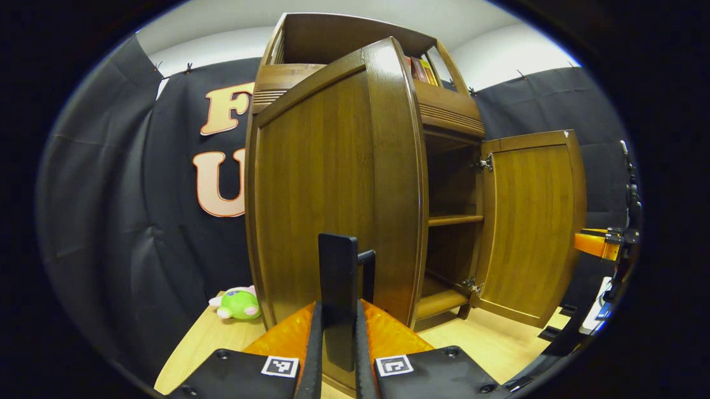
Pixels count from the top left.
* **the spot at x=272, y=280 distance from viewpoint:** 0.277 m
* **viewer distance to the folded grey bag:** not visible
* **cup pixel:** not found
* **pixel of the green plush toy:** x=238, y=303
